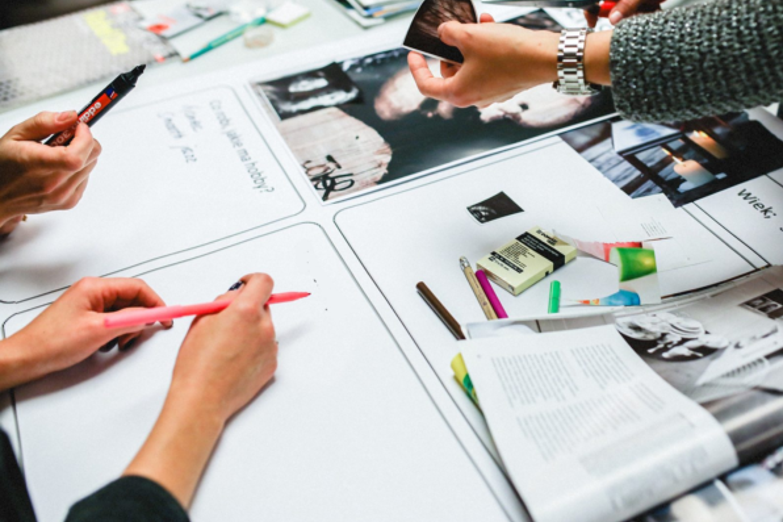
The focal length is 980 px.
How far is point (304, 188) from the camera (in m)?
0.931
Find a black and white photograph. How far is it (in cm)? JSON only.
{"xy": [402, 121], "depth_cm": 102.2}
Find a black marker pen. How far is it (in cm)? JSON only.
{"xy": [100, 104], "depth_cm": 87.3}
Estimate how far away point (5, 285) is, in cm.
83.2
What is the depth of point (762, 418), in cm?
66.4
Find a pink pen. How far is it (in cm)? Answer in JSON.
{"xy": [187, 310], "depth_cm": 75.8}
